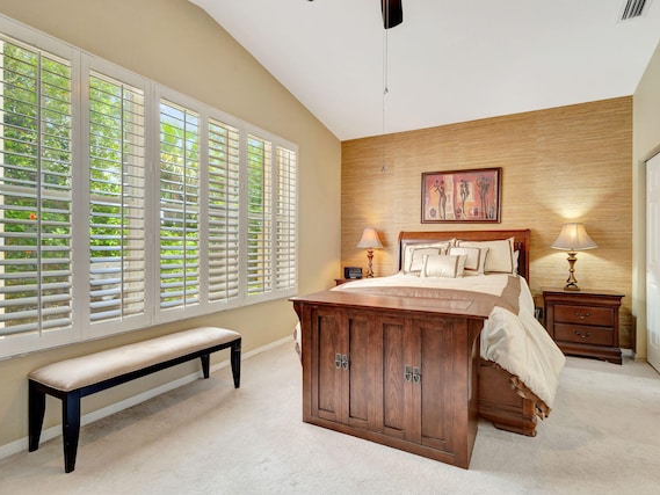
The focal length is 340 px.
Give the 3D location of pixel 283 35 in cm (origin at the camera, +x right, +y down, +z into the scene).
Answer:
(-45, -211, 343)

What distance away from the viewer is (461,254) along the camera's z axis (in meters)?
4.00

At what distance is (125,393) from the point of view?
2663mm

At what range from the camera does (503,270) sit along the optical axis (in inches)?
155

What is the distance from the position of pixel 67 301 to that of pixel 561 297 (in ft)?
14.7

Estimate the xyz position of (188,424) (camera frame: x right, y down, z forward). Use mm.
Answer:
(-958, 1210, 2385)

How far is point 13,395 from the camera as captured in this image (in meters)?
2.12

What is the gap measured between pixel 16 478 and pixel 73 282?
1083 mm

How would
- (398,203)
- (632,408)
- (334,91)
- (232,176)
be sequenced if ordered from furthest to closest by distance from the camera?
1. (398,203)
2. (334,91)
3. (232,176)
4. (632,408)

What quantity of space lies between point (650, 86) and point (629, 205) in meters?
1.25

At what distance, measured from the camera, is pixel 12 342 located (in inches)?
81.6

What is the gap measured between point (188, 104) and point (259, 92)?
3.44 feet

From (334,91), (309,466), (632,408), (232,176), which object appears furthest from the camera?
(334,91)

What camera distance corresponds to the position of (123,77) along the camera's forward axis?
8.60 feet

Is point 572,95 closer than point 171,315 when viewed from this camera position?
No

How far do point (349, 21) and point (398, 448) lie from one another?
3.44 metres

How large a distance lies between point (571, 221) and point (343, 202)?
10.2 ft

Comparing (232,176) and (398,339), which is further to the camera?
(232,176)

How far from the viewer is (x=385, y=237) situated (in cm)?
520

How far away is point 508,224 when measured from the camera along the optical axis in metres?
4.33

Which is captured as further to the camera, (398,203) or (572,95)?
(398,203)

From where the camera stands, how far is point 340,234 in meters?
5.56

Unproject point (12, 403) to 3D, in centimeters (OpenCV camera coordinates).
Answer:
(-188, 93, 212)
